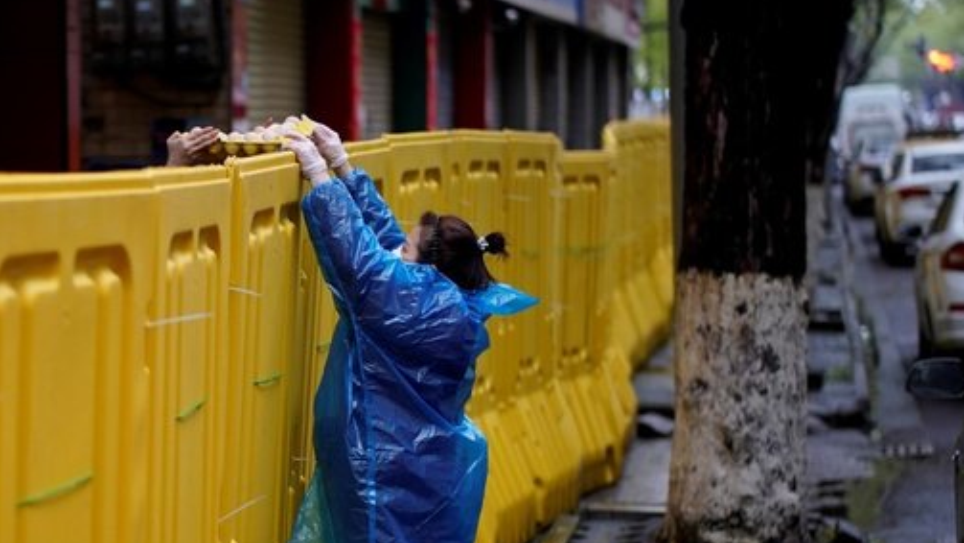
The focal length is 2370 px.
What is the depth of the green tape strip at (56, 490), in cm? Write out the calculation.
Edge pixels: (18, 508), (94, 478)
Real span ≈ 14.8 cm
Apparent span = √((94 - 18)² + (508 - 478)²) = 82 px
Depth = focal length × real span / apparent span = 2370 × 14.8 / 82 = 427.8 cm
